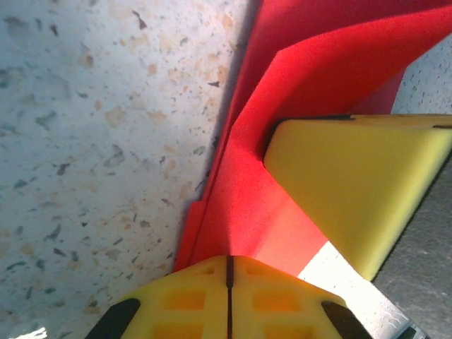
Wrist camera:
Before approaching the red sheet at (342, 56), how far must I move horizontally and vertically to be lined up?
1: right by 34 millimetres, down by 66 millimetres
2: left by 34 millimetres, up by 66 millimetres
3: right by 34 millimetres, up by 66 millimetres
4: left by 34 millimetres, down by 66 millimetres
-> 3
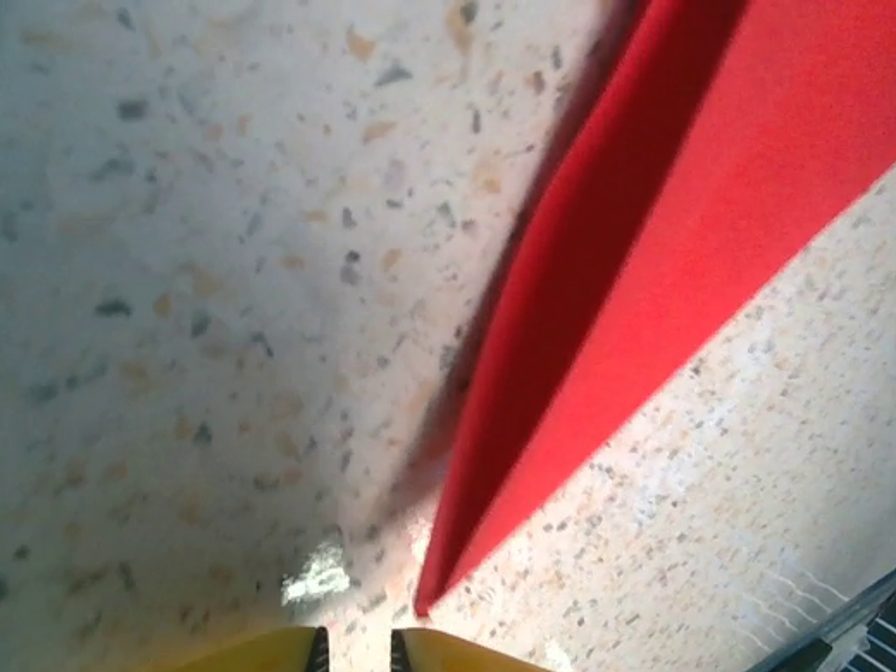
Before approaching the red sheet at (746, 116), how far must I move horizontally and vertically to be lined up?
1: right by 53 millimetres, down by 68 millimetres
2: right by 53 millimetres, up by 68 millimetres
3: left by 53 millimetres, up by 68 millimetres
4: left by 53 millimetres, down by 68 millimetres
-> 2
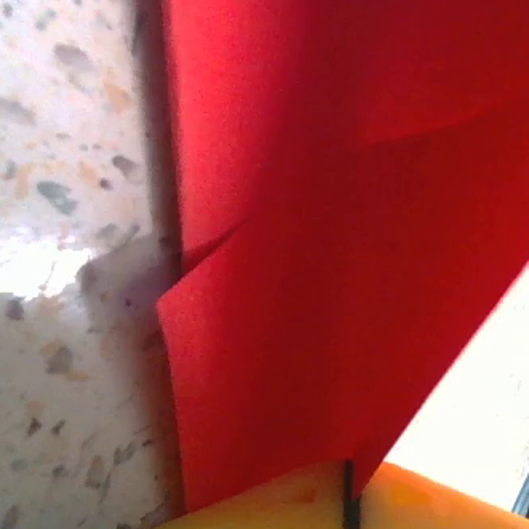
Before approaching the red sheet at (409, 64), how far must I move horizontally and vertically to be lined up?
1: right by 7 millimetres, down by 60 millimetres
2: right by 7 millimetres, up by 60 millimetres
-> 2
